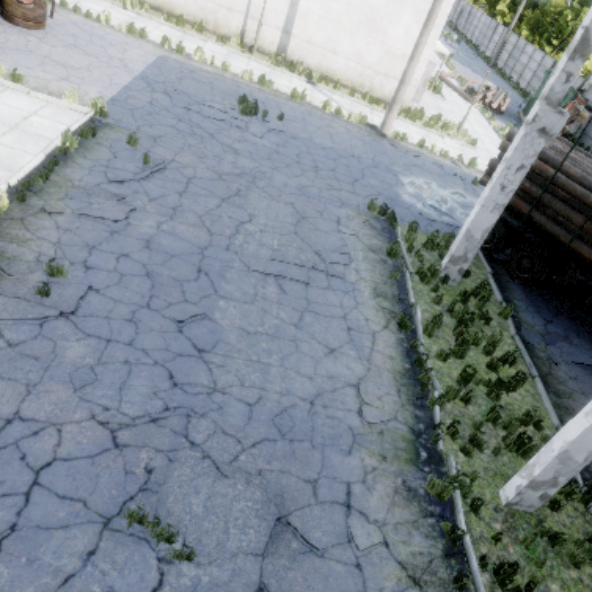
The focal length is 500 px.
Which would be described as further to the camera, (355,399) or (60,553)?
(355,399)

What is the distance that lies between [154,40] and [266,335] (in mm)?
17032

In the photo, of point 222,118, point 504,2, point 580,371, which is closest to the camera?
point 580,371

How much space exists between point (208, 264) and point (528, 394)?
763cm

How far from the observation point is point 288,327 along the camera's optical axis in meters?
10.1

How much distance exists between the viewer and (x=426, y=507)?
7512 mm

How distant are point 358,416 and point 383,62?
22444 mm

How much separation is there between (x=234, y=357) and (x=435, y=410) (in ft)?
12.8

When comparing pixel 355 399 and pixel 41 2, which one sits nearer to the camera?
pixel 355 399

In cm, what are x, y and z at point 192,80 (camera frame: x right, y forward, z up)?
(-361, 1949, 760)

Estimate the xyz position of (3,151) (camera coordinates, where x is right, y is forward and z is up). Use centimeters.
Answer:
(-625, 1191, 303)

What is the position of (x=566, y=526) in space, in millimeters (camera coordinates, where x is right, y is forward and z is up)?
(4726, 8014, -4042)

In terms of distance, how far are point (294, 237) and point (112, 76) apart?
9.11 meters

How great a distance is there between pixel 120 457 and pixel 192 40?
2194cm

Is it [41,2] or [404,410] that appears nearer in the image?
[404,410]

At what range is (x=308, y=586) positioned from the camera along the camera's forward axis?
6.00 meters

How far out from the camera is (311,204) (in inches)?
585

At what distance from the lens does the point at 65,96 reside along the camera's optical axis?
49.7ft

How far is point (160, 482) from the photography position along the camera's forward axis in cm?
661

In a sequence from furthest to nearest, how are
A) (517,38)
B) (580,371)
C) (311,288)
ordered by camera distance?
(517,38), (580,371), (311,288)

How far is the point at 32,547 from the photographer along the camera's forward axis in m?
5.61

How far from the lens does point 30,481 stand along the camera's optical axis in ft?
20.4

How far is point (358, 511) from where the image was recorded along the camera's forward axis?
7.13 meters
